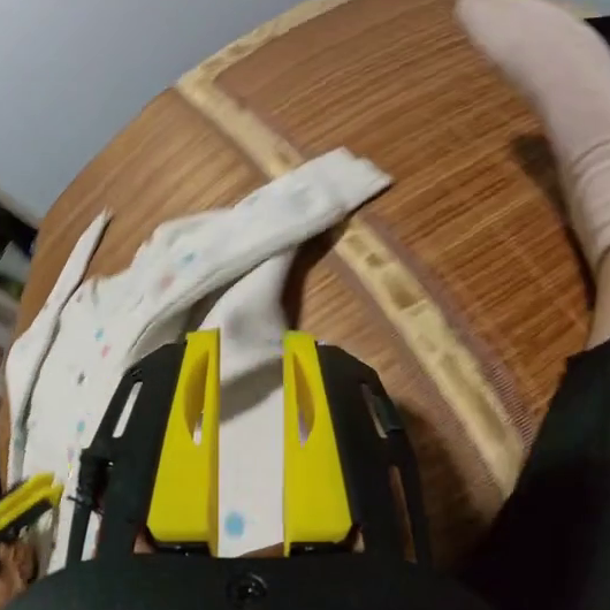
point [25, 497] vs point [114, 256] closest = Point [25, 497].
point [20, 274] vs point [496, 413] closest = Point [496, 413].
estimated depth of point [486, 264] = 246 mm.
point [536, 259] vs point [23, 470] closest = Point [536, 259].
